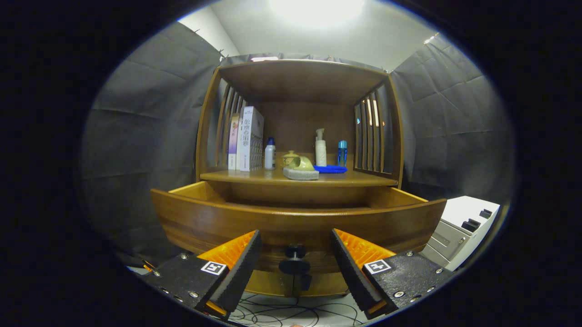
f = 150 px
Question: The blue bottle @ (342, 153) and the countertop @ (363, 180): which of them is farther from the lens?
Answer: the blue bottle

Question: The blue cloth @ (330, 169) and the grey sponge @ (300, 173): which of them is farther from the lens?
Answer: the blue cloth

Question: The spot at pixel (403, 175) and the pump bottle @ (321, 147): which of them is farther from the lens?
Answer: the spot at pixel (403, 175)

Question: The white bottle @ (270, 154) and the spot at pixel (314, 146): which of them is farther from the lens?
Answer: the spot at pixel (314, 146)

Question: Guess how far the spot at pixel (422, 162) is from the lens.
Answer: 76.1 cm

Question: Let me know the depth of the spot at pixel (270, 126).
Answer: 65.4 cm

